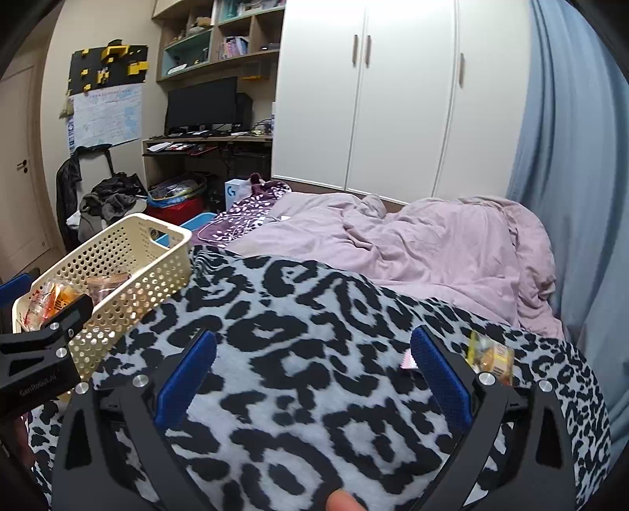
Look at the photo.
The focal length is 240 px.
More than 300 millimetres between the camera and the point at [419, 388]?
no
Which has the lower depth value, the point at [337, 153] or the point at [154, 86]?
the point at [337, 153]
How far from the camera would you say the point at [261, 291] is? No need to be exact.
281 millimetres
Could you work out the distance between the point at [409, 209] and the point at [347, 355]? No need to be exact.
878 millimetres
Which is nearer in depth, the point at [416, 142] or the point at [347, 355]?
the point at [347, 355]
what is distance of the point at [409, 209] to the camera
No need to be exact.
954 millimetres
